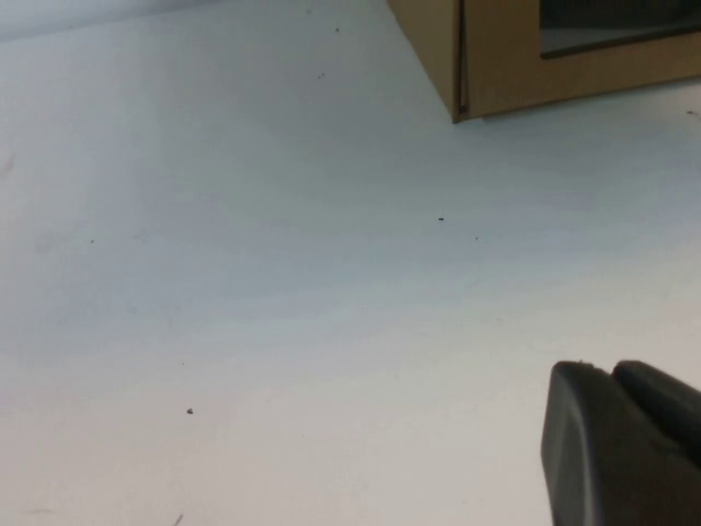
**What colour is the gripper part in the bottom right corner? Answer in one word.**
Black

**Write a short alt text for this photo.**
Brown box on a pale, speckled surface

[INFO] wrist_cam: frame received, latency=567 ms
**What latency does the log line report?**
The log line reports a latency of 567 ms.

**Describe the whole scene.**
A pale, mostly empty surface with a few dark specks and marks fills most of the view. Part of a brown, cardboard-like box with an opening in its front shows at the top right. Dark gripper fingers reach in from the bottom right corner.

**Estimate the distance from the camera to the surface at <283, 60>. Write numbers in words.**
five hundred thirty-six millimetres

**Farther one, the box at pixel <504, 55> or the surface at <358, 258>?**
the box at pixel <504, 55>

